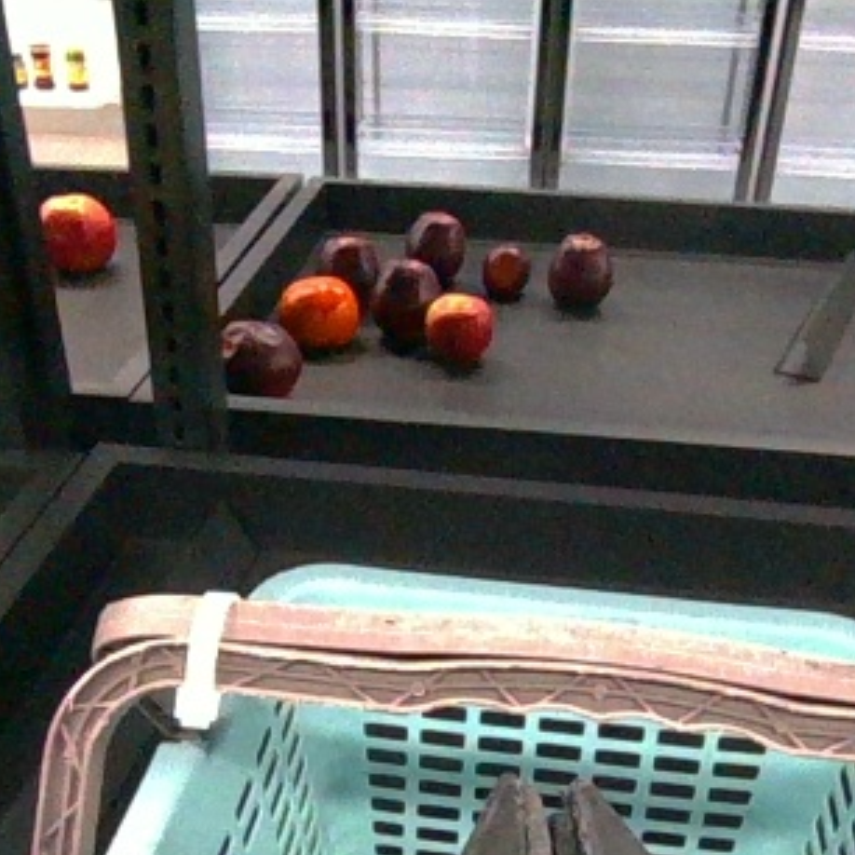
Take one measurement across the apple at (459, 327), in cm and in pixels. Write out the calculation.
Actual span ~ 7.6 cm
Edges: (459, 294), (459, 364)
Span in the image = 364 - 294 = 70 px
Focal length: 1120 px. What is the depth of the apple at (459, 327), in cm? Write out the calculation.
Distance = focal length * actual span / span in the image = 1120 * 7.6 / 70 = 121.6 cm
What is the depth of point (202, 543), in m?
0.828
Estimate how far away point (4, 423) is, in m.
0.860
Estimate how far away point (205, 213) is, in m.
0.793
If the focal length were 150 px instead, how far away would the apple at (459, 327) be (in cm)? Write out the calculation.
Distance = focal length * actual span / span in the image = 150 * 7.6 / 70 = 16.3 cm
